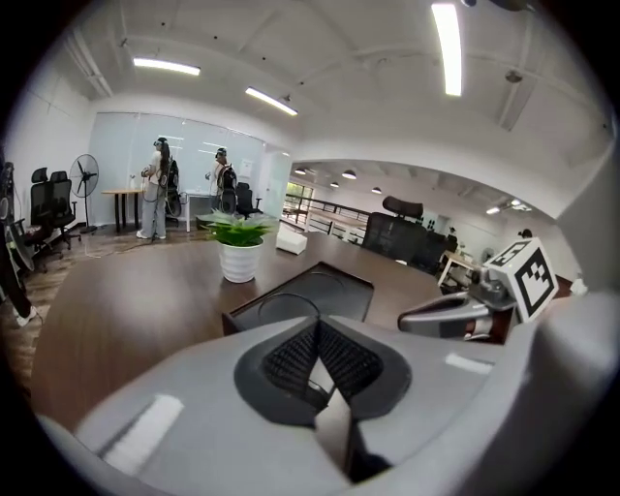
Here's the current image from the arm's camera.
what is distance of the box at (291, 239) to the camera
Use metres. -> About 0.548m.
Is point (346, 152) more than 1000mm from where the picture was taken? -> Yes
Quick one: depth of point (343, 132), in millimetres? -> That's 2927mm.
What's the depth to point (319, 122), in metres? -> Close to 3.322m.
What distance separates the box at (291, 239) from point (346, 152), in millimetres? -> Estimated: 3362mm.
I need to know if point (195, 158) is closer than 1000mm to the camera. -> No
